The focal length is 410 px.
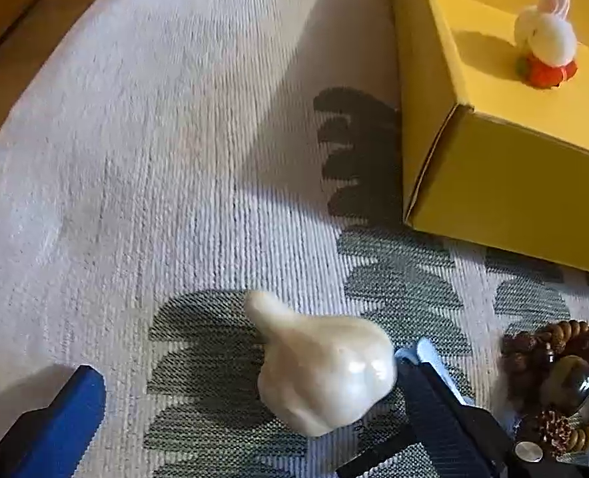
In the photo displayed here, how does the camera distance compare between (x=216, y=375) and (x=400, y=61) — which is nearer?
(x=216, y=375)

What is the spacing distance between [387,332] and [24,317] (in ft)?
0.411

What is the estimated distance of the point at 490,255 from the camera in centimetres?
15.1

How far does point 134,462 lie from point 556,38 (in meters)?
0.264

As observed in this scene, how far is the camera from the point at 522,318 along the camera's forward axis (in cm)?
14.2

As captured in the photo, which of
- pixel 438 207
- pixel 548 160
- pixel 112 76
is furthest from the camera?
pixel 112 76

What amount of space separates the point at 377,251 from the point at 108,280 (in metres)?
0.093

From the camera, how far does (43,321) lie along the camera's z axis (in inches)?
4.73

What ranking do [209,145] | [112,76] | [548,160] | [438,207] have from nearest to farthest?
[548,160]
[438,207]
[209,145]
[112,76]

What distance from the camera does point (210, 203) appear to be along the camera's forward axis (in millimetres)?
141

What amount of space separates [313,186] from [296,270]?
35mm

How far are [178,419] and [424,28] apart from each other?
158 millimetres

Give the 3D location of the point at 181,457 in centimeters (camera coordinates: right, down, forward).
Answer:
(-3.1, 6.1, 10.1)

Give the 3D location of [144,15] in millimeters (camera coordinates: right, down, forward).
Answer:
(-85, -134, 207)

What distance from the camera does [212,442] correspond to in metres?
0.105

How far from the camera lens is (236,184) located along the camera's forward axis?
146mm

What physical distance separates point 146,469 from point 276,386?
0.048m

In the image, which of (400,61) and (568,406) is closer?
(568,406)

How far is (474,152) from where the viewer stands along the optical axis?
0.105 meters

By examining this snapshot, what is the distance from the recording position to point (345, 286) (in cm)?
13.4

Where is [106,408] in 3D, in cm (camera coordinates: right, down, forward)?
(-5.5, 5.0, 10.6)

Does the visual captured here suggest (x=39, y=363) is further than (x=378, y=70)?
No

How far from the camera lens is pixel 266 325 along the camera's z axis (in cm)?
9.7
